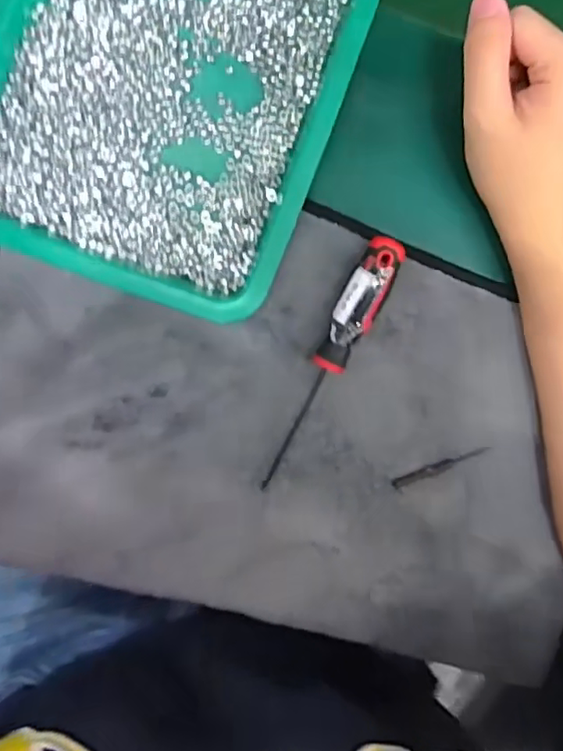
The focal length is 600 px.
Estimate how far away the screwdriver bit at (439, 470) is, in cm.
34.2
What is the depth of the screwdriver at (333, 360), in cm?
32.7
